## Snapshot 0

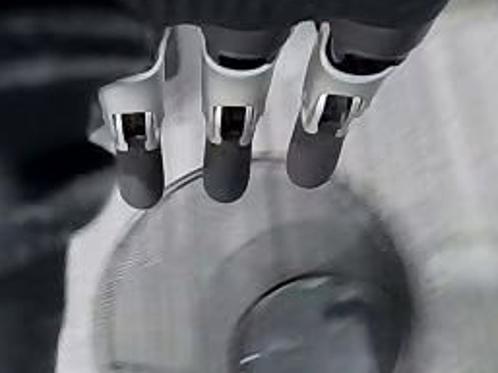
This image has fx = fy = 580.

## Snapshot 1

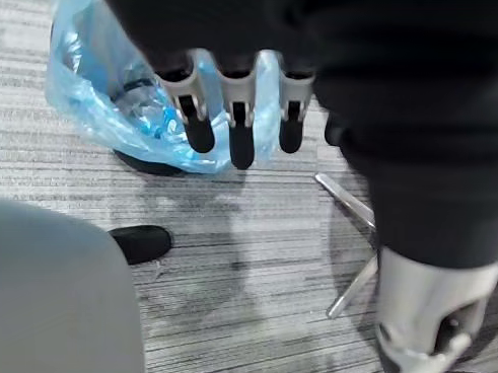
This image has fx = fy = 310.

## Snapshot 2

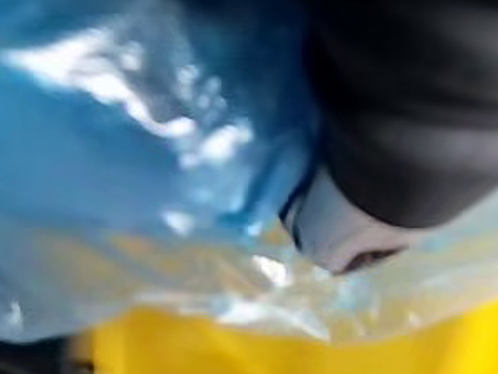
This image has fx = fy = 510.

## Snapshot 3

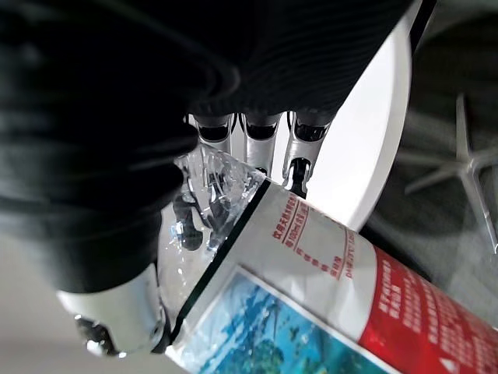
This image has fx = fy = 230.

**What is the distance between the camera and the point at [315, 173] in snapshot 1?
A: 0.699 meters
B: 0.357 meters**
A

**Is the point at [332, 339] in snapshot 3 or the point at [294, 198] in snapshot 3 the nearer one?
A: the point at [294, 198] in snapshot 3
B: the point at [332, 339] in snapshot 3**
B

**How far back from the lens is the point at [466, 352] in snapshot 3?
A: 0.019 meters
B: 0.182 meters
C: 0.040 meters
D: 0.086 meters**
D

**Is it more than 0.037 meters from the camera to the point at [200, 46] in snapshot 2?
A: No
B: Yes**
B

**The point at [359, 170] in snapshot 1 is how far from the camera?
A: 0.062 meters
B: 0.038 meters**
A

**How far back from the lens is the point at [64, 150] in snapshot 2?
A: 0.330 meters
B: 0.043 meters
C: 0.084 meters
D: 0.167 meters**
C

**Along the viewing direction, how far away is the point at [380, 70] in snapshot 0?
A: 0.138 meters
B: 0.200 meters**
A

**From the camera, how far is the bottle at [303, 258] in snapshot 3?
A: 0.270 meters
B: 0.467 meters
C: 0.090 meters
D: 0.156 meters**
C

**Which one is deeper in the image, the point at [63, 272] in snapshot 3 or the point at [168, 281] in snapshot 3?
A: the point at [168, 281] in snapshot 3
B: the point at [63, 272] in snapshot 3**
A

